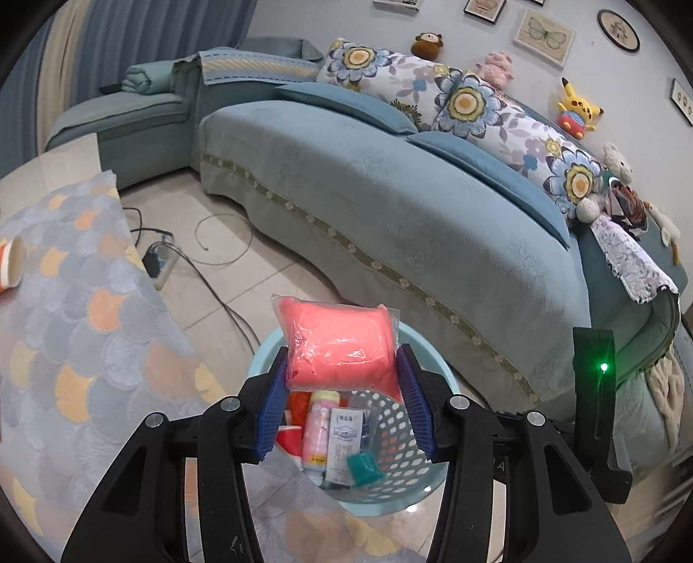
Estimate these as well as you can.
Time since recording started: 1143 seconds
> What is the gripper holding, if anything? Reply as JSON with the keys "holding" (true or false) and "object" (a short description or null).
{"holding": true, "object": "clear plastic packet with pinkish-red contents"}
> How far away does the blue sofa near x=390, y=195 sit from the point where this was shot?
22.8in
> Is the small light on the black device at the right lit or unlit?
The small light is lit and glowing green.
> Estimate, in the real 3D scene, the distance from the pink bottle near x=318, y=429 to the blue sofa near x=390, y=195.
19.6in
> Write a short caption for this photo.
Robot gripper at work in a living room
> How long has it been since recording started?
1143 seconds
